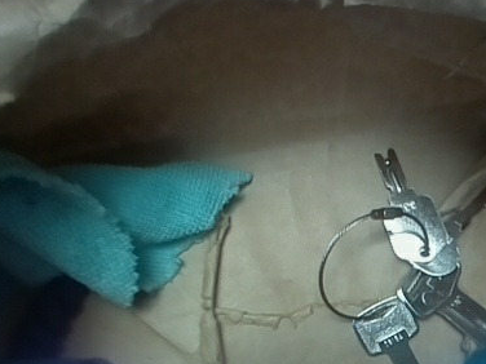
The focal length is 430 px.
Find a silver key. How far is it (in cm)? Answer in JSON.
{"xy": [440, 261], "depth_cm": 17.7}
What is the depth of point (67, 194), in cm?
13.0
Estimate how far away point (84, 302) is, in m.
0.173
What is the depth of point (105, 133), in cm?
16.7
